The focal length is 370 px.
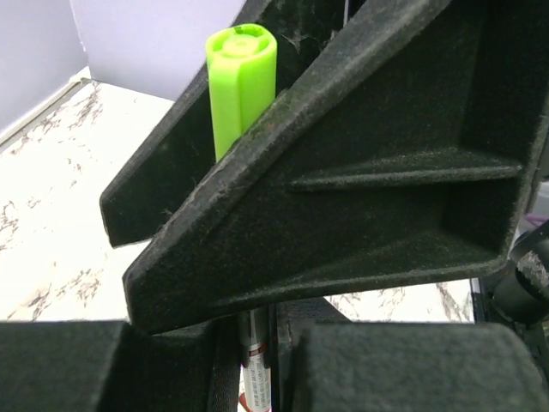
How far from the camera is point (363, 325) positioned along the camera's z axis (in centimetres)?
3.4

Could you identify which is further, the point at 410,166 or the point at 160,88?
the point at 160,88

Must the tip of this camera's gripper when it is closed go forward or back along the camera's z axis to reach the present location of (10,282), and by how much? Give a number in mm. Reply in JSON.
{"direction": "forward", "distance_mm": 269}

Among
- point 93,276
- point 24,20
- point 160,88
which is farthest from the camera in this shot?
point 160,88

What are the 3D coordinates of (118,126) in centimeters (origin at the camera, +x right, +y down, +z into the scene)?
(-26.3, -13.4, 63.0)

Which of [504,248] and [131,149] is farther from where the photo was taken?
[131,149]

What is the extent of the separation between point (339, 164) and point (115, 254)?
449mm

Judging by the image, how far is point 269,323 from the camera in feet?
0.321

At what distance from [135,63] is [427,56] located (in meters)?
0.763

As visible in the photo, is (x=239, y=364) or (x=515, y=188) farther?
(x=239, y=364)

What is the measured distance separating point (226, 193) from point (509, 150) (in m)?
0.058

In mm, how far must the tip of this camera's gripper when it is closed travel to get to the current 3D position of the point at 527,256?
387

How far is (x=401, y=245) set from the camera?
0.084 meters

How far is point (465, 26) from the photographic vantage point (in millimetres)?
69

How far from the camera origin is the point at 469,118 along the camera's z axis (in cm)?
7.8

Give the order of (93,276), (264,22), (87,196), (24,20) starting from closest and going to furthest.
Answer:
(264,22) → (93,276) → (87,196) → (24,20)

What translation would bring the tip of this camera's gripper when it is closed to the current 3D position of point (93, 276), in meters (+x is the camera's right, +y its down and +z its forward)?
(-0.207, 0.063, 0.287)

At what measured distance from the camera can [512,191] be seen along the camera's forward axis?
7.6 cm

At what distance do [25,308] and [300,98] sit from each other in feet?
1.491

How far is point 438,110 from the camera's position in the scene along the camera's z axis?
2.95 inches

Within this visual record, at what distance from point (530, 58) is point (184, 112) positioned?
2.92 inches

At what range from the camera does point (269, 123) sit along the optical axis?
63 mm

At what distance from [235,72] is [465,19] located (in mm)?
44

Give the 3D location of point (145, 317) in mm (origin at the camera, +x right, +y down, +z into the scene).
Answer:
(-21, 18, 61)

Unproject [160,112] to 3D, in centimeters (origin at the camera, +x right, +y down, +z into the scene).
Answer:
(-20.5, -16.9, 67.3)

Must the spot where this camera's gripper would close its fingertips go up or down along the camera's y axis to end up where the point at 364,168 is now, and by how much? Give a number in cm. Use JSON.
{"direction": "up", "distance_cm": 2.8}

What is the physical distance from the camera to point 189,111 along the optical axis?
9.3 centimetres
